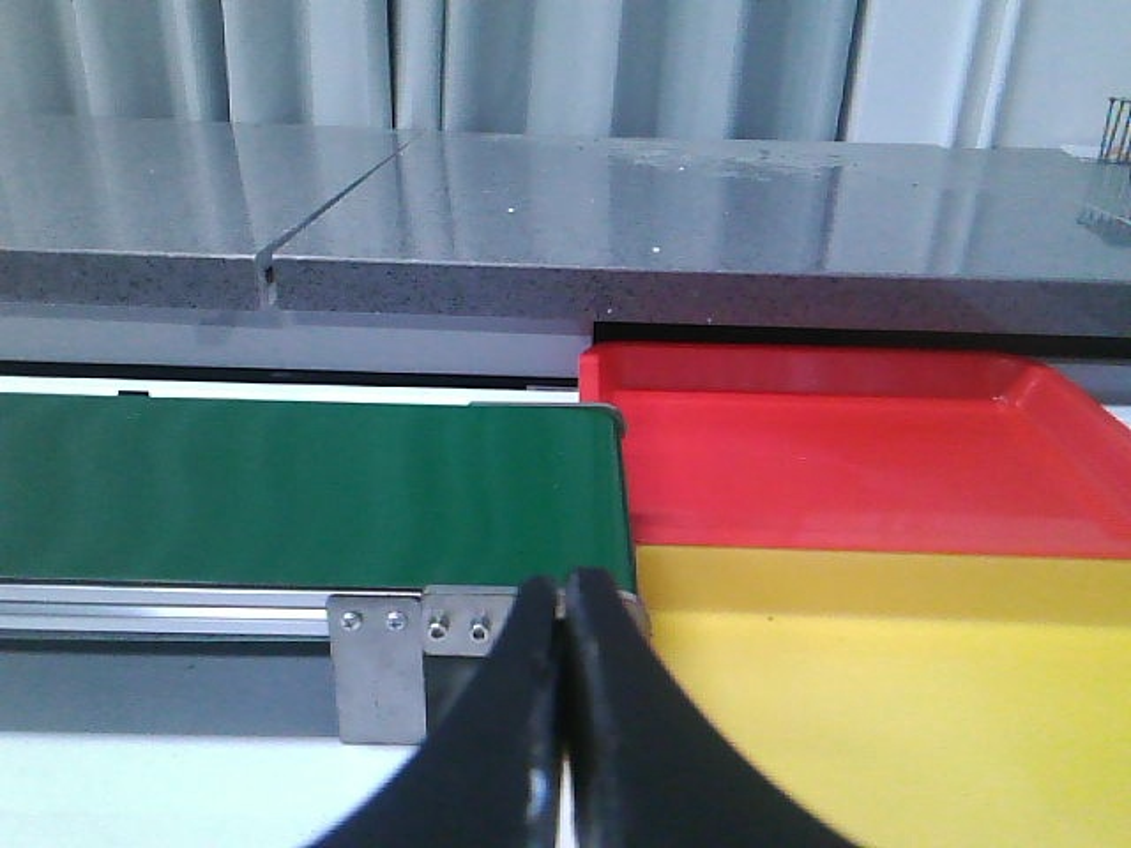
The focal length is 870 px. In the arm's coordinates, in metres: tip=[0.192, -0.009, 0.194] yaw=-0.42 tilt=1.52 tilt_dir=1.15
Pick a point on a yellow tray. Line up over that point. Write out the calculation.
Yellow tray: pixel (932, 698)
Going straight down, the gripper lands: below the picture
Gap right in the picture ~ 0.145 m
Gap up in the picture ~ 0.185 m
Picture right, in the arm's axes = (cos(yaw), sin(yaw)) = (cos(-0.42), sin(-0.42)) = (0.913, -0.408)
Picture up, in the arm's axes = (-sin(yaw), cos(yaw)) = (0.408, 0.913)
Move = gap right * picture right + gap up * picture up = 0.145 * (0.913, -0.408) + 0.185 * (0.408, 0.913) = (0.208, 0.110) m
Target = tip + move = (0.192, -0.009) + (0.208, 0.110) = (0.400, 0.101) m
Distance to move = sqrt(0.208**2 + 0.110**2) = 0.235 m
Lined up to begin with (within 0.02 m)? 0.235 >= 0.02, so no
